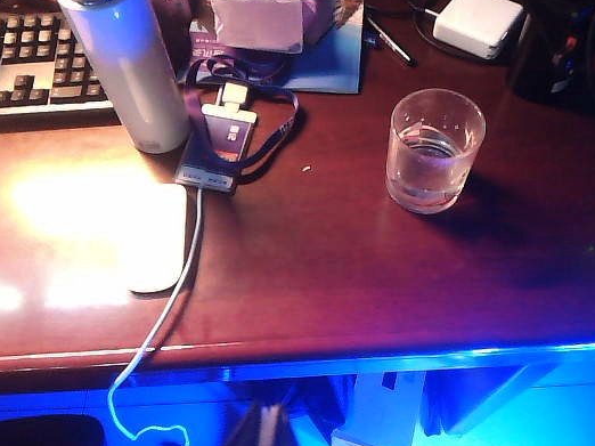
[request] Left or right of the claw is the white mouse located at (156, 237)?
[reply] left
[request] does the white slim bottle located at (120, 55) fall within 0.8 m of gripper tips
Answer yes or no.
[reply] yes
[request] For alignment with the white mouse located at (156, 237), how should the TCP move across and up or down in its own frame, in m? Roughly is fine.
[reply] left 0.15 m / down 0.18 m
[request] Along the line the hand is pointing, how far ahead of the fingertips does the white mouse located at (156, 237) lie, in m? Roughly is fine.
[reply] approximately 0.34 m
